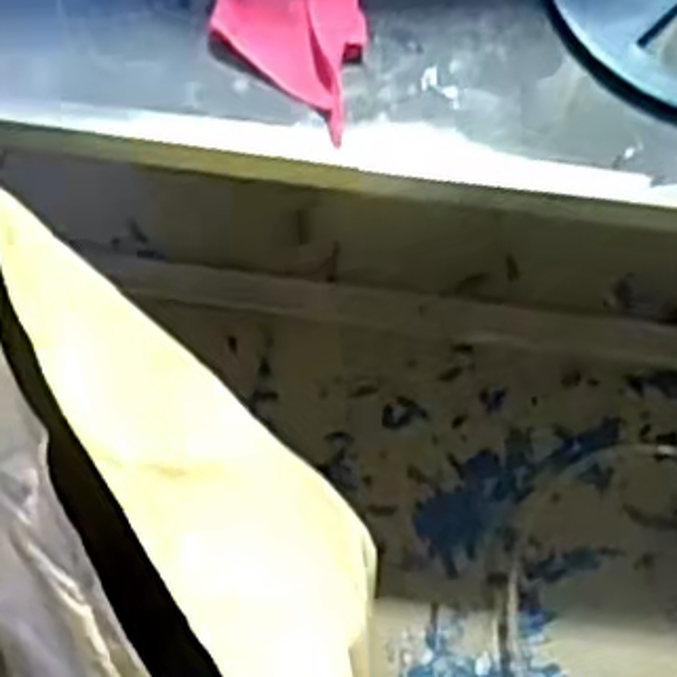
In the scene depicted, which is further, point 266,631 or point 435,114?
point 435,114

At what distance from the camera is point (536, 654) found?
1.239m

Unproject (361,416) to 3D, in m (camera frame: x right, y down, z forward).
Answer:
(0.024, 0.082, 1.345)

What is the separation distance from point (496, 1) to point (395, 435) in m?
0.478

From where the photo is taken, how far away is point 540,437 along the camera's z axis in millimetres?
1352

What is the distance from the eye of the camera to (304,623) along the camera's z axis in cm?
81.1

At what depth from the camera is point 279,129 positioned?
3.234ft

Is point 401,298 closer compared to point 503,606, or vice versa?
point 503,606

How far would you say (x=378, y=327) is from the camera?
1.399 metres

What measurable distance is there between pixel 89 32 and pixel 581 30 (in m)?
0.377

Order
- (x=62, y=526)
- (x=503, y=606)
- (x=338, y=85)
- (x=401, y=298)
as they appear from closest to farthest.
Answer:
(x=62, y=526), (x=338, y=85), (x=503, y=606), (x=401, y=298)

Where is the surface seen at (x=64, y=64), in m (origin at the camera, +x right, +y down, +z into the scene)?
(-0.207, -0.205, 1.001)

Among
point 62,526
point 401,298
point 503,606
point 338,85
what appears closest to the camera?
point 62,526

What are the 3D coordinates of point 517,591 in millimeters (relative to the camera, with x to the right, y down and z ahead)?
(177, 250, 1256)

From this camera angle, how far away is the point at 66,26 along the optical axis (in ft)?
3.316

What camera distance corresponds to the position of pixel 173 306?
1361mm

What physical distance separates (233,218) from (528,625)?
0.545 metres

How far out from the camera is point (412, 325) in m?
1.405

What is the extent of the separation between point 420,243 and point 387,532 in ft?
1.041

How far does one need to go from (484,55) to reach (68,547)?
1.652ft

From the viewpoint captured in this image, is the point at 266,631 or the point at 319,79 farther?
the point at 319,79

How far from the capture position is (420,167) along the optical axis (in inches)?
38.58

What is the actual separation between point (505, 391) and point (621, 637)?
284mm
